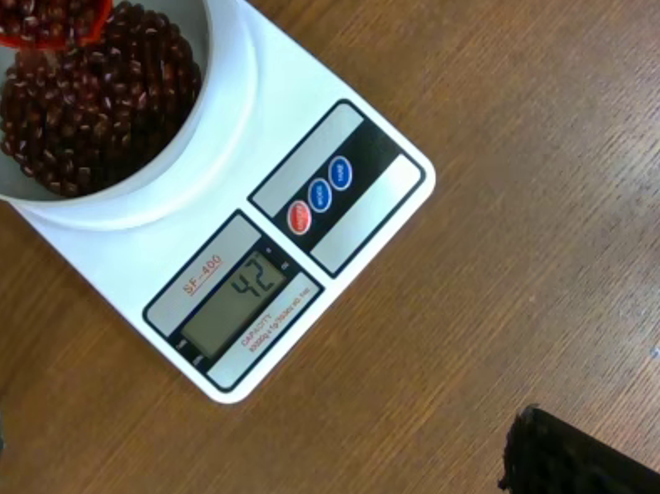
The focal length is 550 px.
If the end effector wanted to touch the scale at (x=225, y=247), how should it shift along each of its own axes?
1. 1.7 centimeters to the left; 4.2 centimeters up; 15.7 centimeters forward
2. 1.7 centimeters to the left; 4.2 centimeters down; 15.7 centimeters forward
2. 1.7 centimeters to the left; 4.2 centimeters down; 15.7 centimeters forward
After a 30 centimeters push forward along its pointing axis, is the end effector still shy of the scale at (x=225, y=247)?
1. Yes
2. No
2. No
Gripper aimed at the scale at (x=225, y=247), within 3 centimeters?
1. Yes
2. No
2. No
